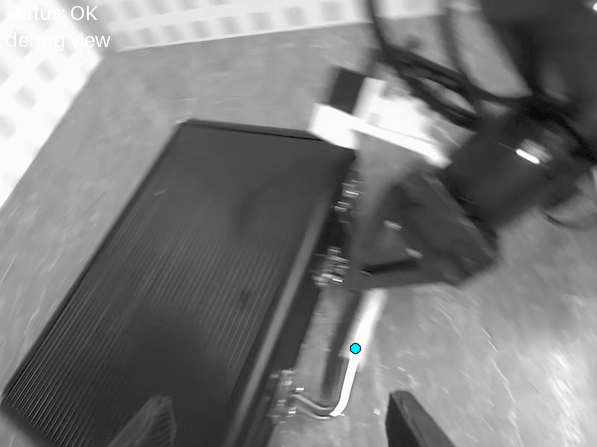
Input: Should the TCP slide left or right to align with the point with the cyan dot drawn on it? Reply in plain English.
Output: Right, no doubt.
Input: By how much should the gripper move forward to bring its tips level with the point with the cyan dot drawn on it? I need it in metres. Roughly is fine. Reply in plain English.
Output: That'd be 0.14 m.
